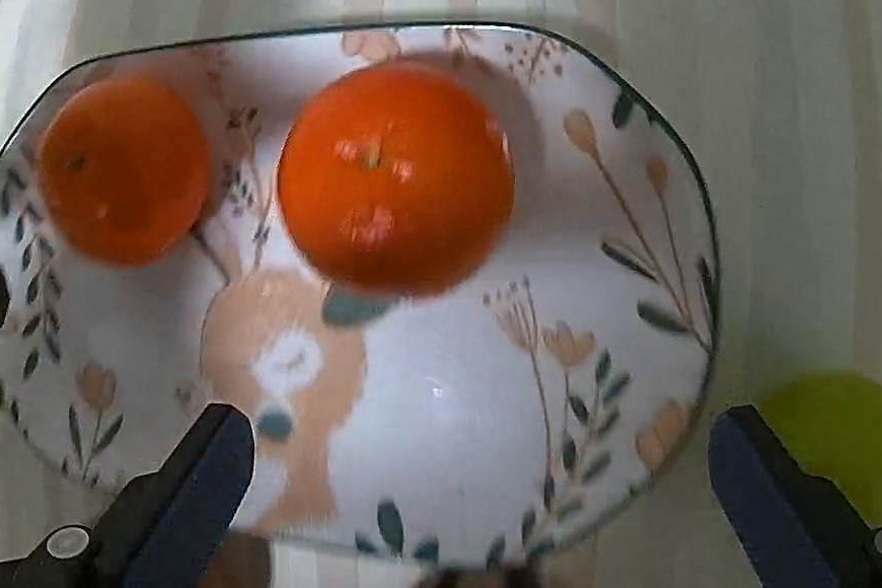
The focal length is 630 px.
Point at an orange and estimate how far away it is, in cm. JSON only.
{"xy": [394, 186], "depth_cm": 14.7}
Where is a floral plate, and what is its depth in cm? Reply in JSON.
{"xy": [480, 423], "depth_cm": 18.7}
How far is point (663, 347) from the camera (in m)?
0.169
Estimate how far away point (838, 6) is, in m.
0.187
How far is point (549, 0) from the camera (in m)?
0.203
